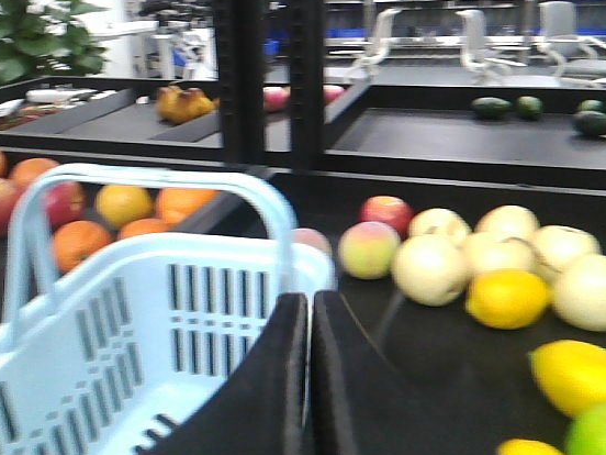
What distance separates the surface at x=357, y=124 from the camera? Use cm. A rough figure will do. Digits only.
142

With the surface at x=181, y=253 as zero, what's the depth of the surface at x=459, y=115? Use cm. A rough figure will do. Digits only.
101

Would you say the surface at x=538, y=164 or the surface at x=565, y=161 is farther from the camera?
surface at x=565, y=161

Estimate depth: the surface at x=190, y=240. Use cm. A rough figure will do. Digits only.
47

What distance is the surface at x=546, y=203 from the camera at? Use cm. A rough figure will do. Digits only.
80

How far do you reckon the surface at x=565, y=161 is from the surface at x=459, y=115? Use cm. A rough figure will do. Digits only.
43

